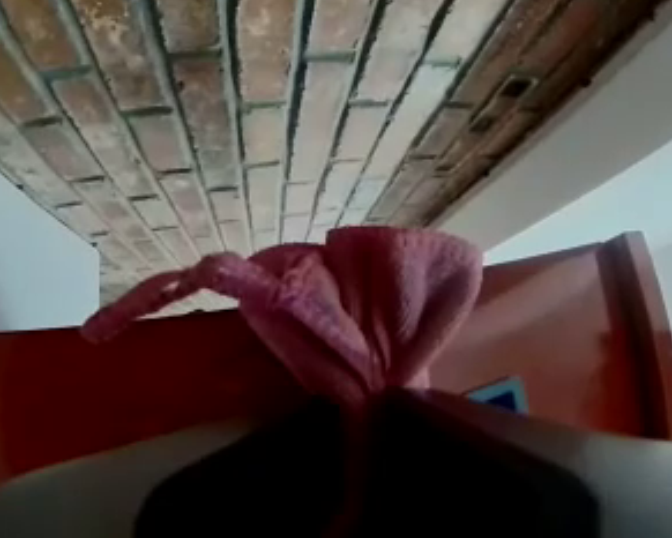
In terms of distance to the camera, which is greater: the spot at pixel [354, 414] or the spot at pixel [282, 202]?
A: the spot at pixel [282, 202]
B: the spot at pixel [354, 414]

A

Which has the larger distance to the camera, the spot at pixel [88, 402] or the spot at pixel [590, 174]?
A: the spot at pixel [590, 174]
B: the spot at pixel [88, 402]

A

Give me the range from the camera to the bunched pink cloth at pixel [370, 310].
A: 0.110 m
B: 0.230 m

A

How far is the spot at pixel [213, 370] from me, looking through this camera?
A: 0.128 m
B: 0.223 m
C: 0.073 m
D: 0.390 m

A

